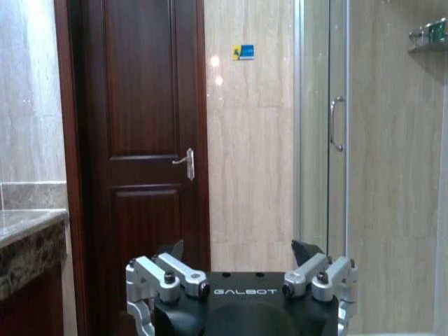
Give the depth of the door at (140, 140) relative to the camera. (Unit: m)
It's about 1.40 metres away.
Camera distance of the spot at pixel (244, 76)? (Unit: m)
1.31 metres from the camera.
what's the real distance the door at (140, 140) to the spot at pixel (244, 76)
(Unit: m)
Close to 0.70 metres.
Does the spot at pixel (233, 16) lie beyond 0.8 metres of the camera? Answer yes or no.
yes
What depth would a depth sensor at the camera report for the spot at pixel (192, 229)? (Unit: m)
1.42 metres from the camera.
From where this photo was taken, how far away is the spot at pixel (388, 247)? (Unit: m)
Approximately 1.36 metres.
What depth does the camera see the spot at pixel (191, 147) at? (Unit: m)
Roughly 1.40 metres.
